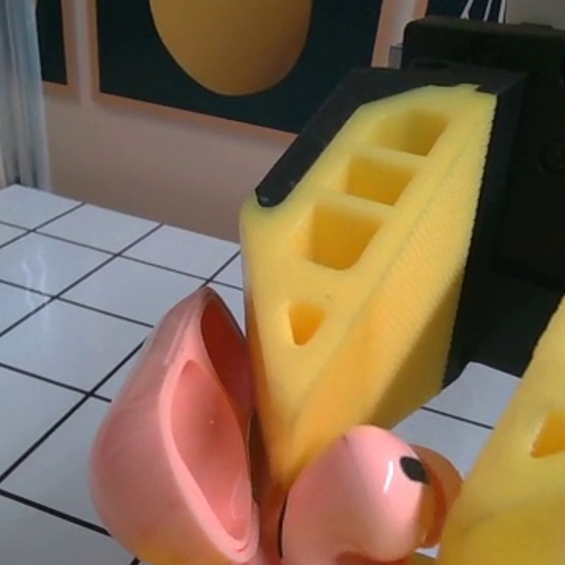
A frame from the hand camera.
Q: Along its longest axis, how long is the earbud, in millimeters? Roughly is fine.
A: 20mm
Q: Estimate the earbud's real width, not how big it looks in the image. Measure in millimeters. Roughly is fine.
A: 13mm
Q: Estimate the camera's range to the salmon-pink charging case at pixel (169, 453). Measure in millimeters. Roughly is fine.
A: 62mm
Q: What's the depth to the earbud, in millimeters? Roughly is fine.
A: 63mm
